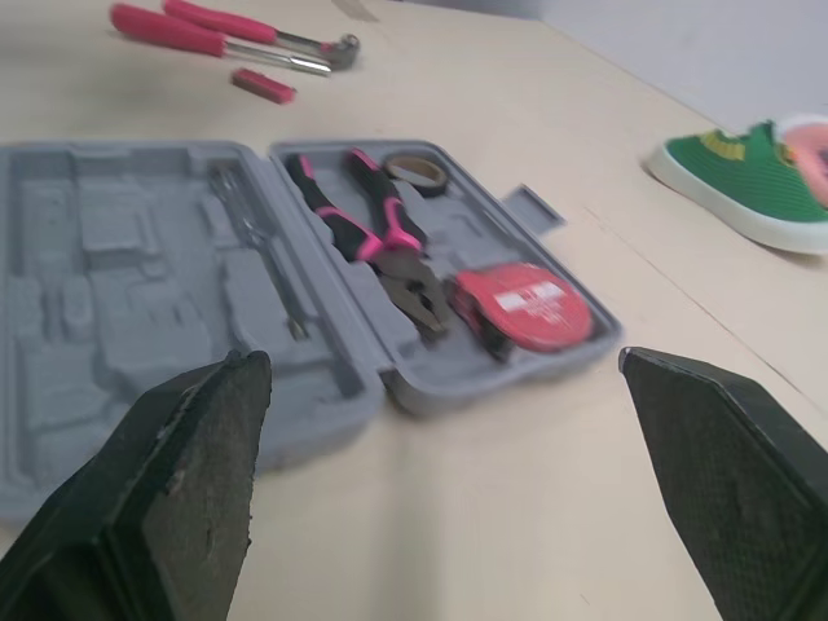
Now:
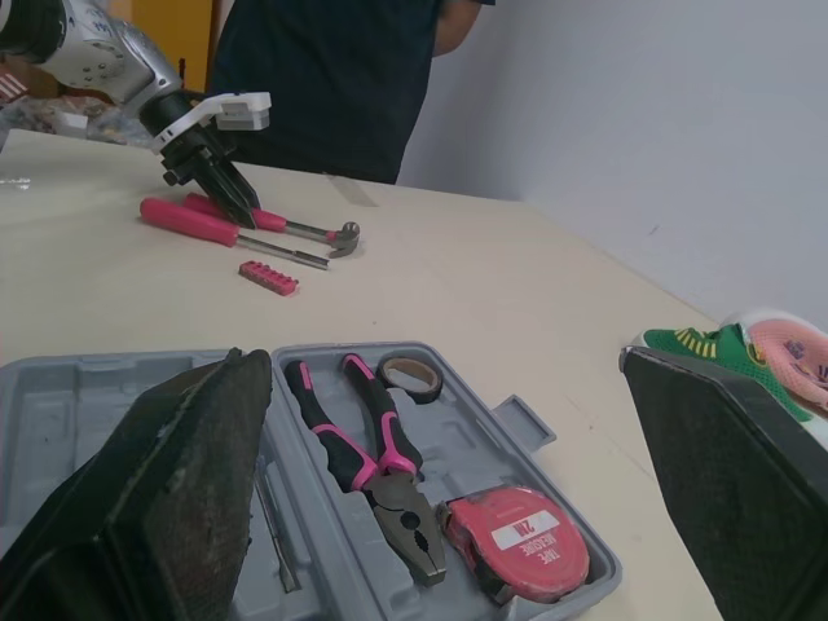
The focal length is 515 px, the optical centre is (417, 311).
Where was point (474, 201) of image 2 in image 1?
[487, 17]
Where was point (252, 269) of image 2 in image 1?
[246, 76]
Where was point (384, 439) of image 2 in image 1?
[388, 219]
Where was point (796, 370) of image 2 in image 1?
[825, 180]
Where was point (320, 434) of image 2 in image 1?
[324, 216]
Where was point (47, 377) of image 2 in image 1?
[41, 163]
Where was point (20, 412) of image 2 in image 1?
[20, 194]
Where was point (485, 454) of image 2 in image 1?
[492, 240]
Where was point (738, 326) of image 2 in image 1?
[769, 125]
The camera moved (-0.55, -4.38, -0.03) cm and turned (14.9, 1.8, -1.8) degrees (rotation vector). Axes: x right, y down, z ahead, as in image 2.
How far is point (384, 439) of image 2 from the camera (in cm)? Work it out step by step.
Same point in image 1: (388, 219)
Lens distortion: small
Corrected for the turn = (388, 219) rotated by (-14.9, -1.8, 1.8) degrees = (373, 353)
Disparity in y = 353 - 439 = -86 px
Pixels from centre = 353 - 311 = 42 px
Depth = (focal length * move down - pixels from centre * move ahead) / disparity = (515 * (-4.38) - 42 * (-0.03)) / (-86) = (-2255.7 - (-1.26)) / (-86) = -2254.44 / (-86) = 26.2 cm
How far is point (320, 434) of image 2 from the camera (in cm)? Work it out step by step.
Same point in image 1: (324, 216)
Lens distortion: small
Corrected for the turn = (324, 216) rotated by (-14.9, -1.8, 1.8) degrees = (309, 348)
Disparity in y = 348 - 434 = -86 px
Pixels from centre = 348 - 311 = 37 px
Depth = (focal length * move down - pixels from centre * move ahead) / disparity = (515 * (-4.38) - 37 * (-0.03)) / (-86) = (-2255.7 - (-1.11)) / (-86) = -2254.59 / (-86) = 26.2 cm
